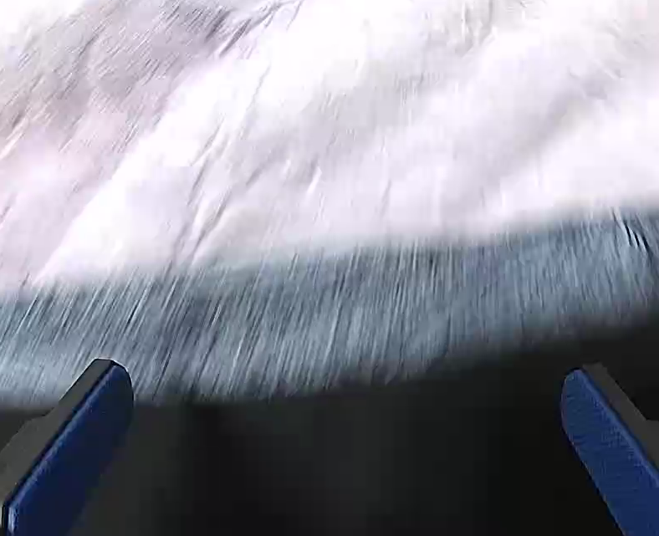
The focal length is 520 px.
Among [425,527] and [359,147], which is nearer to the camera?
[425,527]

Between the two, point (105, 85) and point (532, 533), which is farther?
point (105, 85)

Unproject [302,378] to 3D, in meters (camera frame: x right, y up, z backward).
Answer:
(-0.006, -0.026, -0.121)

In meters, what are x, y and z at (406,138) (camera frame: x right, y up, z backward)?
(0.023, 0.038, -0.148)

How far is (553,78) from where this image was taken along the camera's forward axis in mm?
141

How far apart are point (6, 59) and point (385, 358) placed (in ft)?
0.65

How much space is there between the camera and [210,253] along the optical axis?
0.15 meters

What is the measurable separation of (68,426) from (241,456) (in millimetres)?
50

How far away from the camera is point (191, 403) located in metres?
0.12

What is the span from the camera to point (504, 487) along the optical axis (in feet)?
0.35

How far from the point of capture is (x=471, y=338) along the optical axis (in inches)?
4.60

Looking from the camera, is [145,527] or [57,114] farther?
[57,114]

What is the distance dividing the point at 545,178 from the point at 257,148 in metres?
0.09

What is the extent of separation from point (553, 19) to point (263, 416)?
15.0cm

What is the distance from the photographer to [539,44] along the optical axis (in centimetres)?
14.4

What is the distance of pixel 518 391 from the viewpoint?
113 mm

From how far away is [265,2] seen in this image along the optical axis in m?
0.17

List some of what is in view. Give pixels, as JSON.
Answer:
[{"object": "grey band", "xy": [255, 323]}, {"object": "bed", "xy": [339, 21]}]
